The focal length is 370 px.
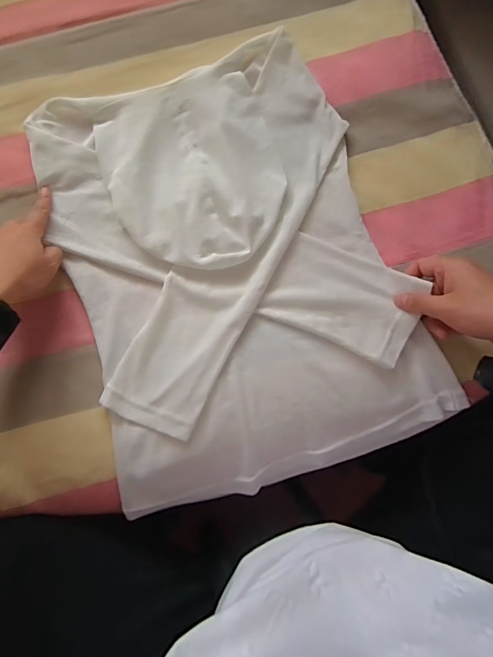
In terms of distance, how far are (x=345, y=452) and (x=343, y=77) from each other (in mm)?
492

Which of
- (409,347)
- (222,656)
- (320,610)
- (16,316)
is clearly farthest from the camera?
(409,347)

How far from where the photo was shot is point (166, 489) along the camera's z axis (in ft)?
1.48

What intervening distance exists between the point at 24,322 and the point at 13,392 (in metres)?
0.08

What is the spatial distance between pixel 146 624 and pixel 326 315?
0.46m

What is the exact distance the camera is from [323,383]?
0.46m

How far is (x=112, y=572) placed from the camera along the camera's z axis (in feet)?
1.72

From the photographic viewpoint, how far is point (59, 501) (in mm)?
426

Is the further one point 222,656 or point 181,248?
point 181,248

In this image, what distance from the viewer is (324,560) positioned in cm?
37.8

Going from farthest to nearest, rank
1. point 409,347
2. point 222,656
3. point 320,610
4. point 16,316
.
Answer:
point 409,347 > point 16,316 > point 320,610 > point 222,656

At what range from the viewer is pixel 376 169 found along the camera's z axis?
486 mm

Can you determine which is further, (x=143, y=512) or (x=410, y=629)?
(x=143, y=512)

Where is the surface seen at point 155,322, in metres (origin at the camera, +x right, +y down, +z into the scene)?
(-0.111, -0.012, 0.444)

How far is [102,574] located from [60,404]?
23.7 cm

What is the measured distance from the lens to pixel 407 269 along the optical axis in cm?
45.6

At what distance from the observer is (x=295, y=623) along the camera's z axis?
336 millimetres

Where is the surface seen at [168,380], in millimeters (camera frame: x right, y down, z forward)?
(-92, 54, 434)

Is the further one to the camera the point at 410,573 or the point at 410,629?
the point at 410,573

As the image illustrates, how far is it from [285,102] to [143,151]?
205 mm

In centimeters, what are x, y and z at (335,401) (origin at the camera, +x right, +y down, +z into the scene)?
(9.9, 7.7, 45.8)

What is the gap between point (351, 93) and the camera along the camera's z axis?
48.5cm

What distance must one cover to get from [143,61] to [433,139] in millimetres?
423
